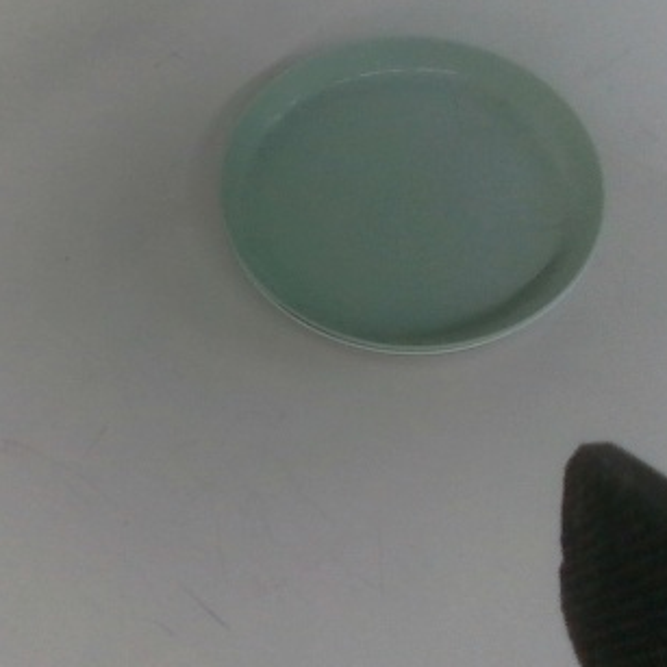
**Range to the green bowl at pixel <409, 187>? Reply in plain English.**
From the viewpoint of this photo, the green bowl at pixel <409, 187> is 0.527 m away.

**From this photo, how wide is the green bowl at pixel <409, 187>? Reply in plain English.**
From the image, the width of the green bowl at pixel <409, 187> is estimated at 0.195 m.

